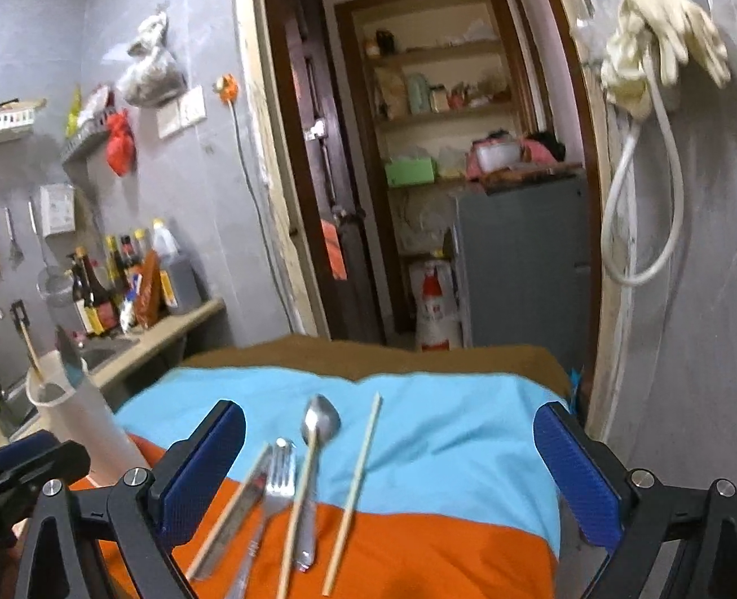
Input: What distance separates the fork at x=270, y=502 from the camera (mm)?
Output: The camera is 241mm from the fork at x=270, y=502.
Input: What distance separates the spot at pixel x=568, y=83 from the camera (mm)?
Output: The camera is 976mm from the spot at pixel x=568, y=83.
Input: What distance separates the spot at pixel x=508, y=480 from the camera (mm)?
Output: The camera is 215mm from the spot at pixel x=508, y=480.
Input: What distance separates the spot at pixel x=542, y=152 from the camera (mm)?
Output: The camera is 1265mm from the spot at pixel x=542, y=152.
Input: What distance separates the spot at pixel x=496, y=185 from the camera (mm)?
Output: The camera is 993mm from the spot at pixel x=496, y=185.
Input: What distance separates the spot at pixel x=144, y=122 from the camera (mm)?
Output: The camera is 739mm from the spot at pixel x=144, y=122.
